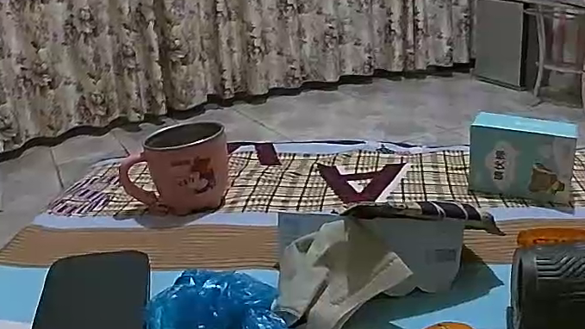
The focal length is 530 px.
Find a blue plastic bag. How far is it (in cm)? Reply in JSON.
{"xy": [212, 314], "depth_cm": 29.9}
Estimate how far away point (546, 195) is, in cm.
47.3
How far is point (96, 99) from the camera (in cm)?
233.5
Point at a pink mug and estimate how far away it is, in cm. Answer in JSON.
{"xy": [188, 155], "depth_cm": 47.0}
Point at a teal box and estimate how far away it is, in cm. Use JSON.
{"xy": [519, 155], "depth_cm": 47.6}
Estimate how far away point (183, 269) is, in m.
0.408
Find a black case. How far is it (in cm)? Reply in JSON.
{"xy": [92, 307], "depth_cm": 34.1}
